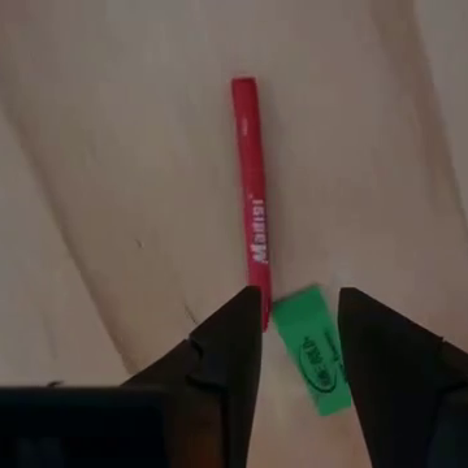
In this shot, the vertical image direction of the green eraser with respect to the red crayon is down.
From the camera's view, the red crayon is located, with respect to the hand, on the left.
